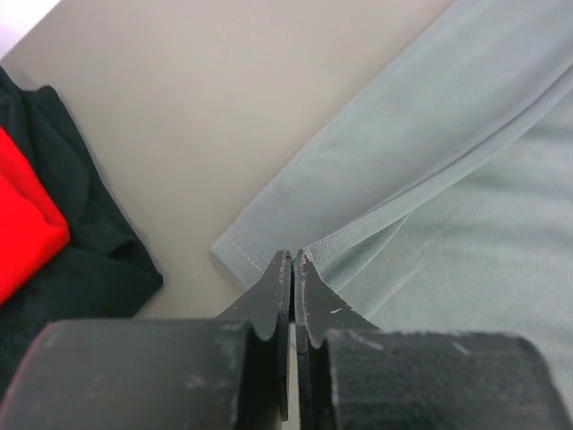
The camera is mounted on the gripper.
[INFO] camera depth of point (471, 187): 0.205 metres
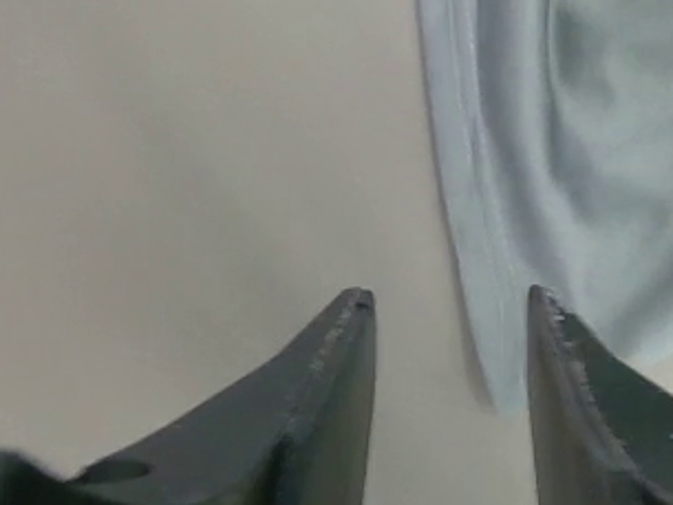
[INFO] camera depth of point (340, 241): 0.325 metres
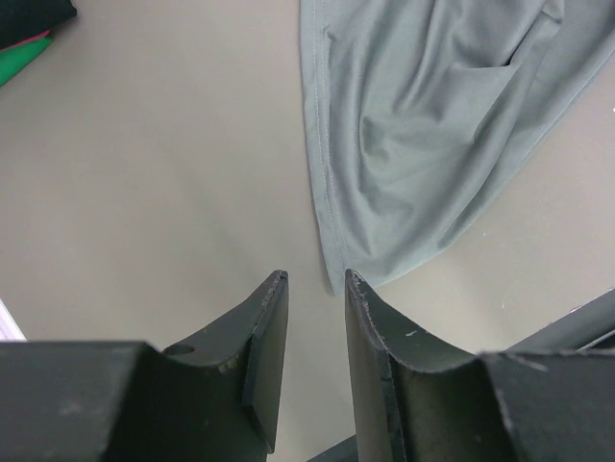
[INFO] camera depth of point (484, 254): 0.308 metres
